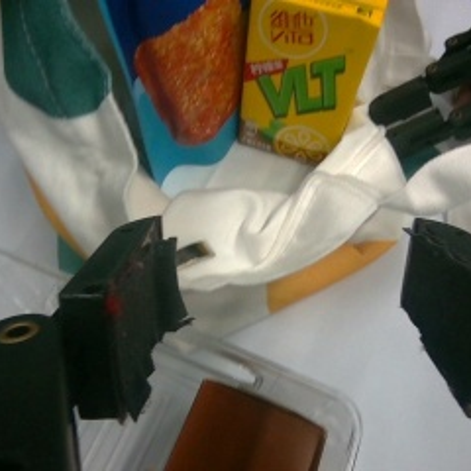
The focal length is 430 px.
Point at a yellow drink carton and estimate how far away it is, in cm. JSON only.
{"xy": [313, 36], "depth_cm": 20.8}
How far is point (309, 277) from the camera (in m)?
0.222
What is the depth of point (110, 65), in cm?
17.1
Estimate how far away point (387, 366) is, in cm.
22.4
